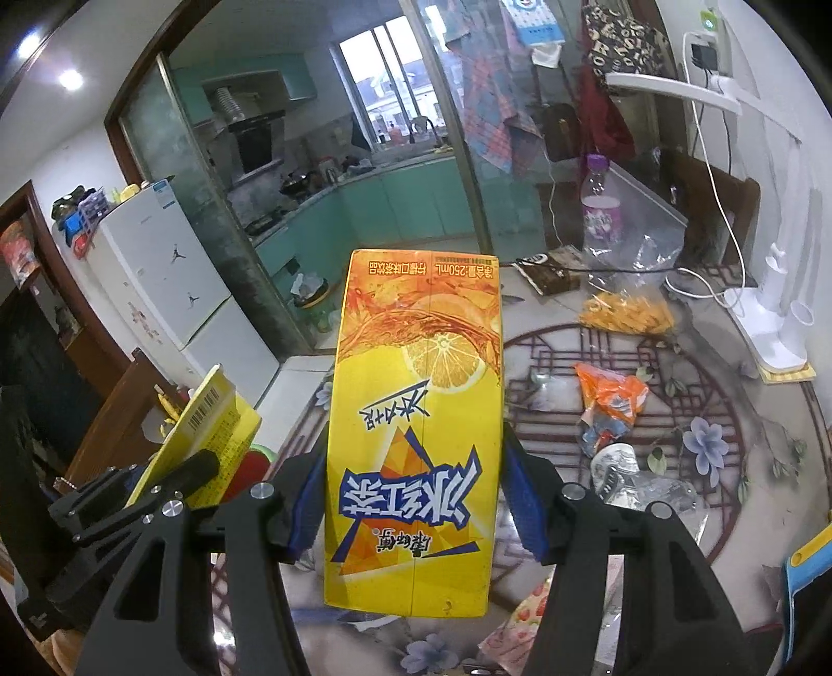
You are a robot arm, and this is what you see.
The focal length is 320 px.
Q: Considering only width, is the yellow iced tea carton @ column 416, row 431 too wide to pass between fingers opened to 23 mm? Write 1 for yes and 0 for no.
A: 1
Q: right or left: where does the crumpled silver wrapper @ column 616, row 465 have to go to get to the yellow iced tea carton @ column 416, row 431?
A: Left
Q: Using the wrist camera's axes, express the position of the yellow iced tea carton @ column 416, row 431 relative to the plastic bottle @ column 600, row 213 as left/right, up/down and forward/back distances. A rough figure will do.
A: 269 mm to the left, then 225 mm down, then 283 mm back
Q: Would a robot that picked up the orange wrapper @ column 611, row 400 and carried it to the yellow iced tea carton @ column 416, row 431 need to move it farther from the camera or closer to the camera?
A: Closer
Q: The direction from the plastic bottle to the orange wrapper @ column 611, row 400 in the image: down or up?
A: Down
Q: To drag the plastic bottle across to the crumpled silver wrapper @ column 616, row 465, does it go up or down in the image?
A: Down
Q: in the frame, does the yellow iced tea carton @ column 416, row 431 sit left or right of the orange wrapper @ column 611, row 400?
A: Left
